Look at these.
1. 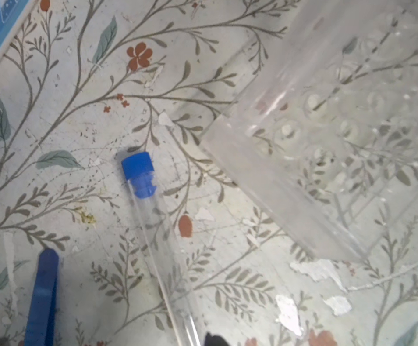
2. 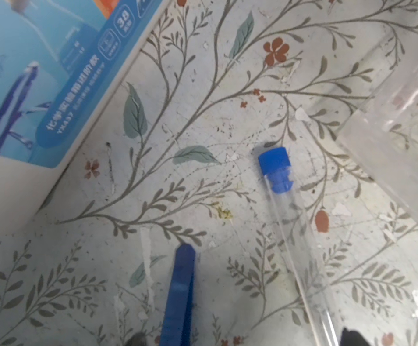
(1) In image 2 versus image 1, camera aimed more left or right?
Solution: left
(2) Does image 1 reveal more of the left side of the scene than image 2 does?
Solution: no
